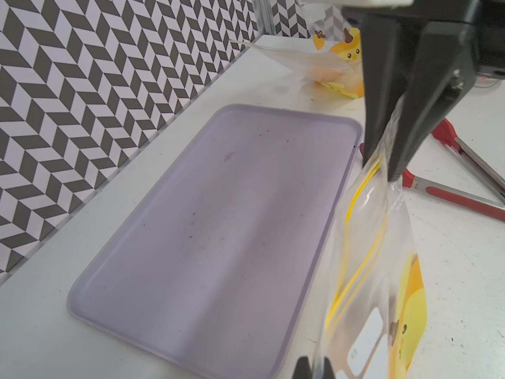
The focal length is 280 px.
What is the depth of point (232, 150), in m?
0.457
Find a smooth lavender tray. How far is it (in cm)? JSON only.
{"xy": [215, 240], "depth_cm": 35.6}
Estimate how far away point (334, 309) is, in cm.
12.6
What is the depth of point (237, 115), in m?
0.512
